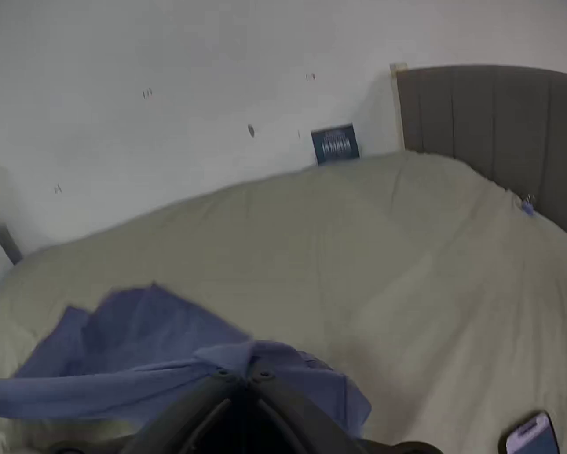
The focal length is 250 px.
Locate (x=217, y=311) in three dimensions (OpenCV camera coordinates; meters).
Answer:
(-0.095, 0.125, 0.346)

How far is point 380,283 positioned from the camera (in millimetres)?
328

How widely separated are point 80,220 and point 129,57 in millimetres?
800

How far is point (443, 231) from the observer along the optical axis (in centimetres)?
38.0

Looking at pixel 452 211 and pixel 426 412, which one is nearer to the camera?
pixel 426 412

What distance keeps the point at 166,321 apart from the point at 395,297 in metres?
0.329

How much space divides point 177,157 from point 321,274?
797mm

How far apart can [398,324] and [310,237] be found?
0.247 metres

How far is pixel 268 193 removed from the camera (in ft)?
2.474

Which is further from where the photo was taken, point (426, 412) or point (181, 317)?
point (181, 317)

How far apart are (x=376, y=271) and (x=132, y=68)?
3.430 feet

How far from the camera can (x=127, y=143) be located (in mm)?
851

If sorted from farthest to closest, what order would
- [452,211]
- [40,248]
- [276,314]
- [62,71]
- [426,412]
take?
[40,248] > [62,71] > [452,211] > [276,314] > [426,412]

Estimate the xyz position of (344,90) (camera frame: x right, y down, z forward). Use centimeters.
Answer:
(24.8, -52.9, 87.7)

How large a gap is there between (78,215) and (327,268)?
1.207 m

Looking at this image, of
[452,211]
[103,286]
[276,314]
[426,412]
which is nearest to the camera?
[426,412]

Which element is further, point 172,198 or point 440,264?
point 172,198

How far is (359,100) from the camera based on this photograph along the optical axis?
2.945ft

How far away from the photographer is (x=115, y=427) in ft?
0.586

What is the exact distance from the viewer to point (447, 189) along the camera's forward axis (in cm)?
48.8

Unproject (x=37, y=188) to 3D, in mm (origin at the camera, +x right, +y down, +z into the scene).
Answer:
(-1232, -238, 838)

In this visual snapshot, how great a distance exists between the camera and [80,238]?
91.2cm

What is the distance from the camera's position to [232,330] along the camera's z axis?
307 mm
